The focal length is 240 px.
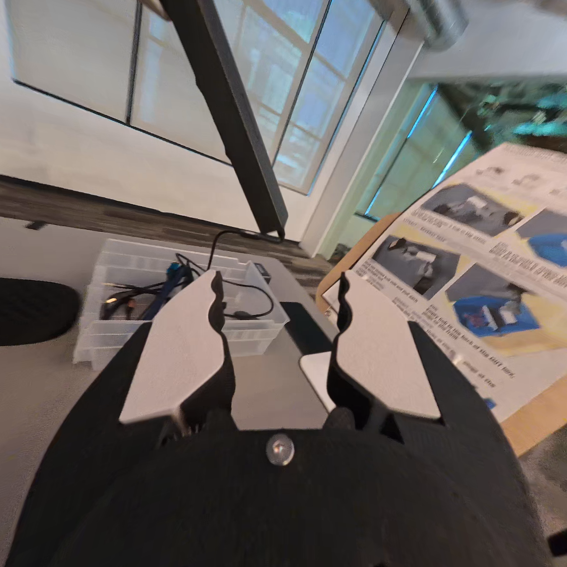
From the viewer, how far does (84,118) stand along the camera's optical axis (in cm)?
200.5

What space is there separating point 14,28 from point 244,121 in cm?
286.5

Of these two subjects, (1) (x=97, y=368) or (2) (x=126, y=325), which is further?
(1) (x=97, y=368)

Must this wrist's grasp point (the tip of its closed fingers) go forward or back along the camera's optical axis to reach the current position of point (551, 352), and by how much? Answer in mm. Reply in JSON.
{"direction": "forward", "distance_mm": 111}

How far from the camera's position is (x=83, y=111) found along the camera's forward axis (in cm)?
197.9

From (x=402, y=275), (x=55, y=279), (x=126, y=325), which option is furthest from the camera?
(x=55, y=279)

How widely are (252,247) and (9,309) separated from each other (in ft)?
8.906

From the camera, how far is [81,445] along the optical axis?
54mm

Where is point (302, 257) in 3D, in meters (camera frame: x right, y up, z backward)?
(0.285, 0.381, -3.510)

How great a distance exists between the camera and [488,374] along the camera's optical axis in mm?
281

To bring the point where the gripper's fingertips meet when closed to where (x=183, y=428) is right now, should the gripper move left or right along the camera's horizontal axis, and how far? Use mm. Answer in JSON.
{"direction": "left", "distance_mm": 25}

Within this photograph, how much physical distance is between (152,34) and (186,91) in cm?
40.5

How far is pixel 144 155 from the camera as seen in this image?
2.326 meters

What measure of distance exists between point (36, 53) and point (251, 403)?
2906mm

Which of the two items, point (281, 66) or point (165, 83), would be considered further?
point (281, 66)

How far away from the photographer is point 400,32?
8.993 feet

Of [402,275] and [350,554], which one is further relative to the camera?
[402,275]

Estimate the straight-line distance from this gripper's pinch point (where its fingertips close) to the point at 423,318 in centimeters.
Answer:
29.1

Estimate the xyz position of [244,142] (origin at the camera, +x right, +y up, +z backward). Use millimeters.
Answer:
(-28, 102, -172)

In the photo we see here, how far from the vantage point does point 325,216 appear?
352.3cm

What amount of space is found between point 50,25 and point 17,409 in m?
2.812

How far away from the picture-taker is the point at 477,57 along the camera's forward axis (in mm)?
2253

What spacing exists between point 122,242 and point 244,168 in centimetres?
35.1

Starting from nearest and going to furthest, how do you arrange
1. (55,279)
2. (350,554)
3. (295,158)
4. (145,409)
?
(350,554), (145,409), (55,279), (295,158)

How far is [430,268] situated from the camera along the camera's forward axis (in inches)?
14.25

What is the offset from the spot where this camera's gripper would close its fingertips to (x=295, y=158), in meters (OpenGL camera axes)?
(0.160, 1.646, -3.006)

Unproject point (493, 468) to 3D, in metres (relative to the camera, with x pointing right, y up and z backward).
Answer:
(0.045, -0.039, -0.051)
